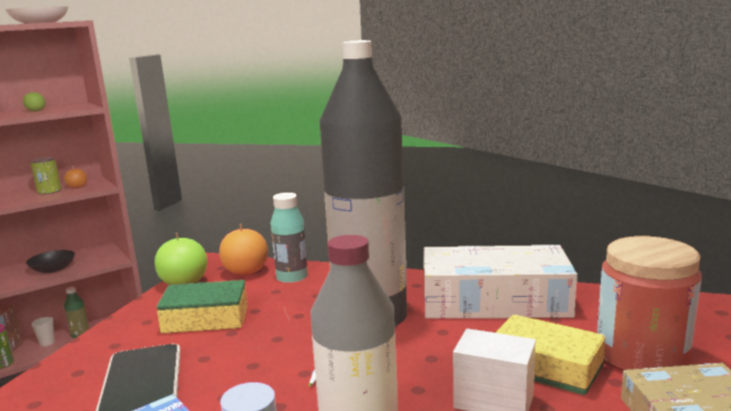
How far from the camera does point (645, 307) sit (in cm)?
56.6

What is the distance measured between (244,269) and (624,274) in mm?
487

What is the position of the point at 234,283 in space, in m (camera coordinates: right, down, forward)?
(-0.160, 0.096, 0.756)

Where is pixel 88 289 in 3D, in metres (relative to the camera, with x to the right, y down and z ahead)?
(-1.027, 0.313, 2.288)

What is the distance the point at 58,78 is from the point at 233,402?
2.06 m

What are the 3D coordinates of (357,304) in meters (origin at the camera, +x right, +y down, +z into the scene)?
(-0.006, 0.071, 0.446)

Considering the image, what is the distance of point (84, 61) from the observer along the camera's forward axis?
2.07 meters

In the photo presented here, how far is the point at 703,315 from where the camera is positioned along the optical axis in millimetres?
701

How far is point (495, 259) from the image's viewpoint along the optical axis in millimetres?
743

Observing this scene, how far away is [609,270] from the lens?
23.35 inches

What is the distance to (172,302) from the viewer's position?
0.71m

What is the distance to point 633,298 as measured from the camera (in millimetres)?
570

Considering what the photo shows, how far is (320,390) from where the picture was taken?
1.557 feet

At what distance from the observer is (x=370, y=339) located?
1.467ft

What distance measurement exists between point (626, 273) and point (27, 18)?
6.255ft
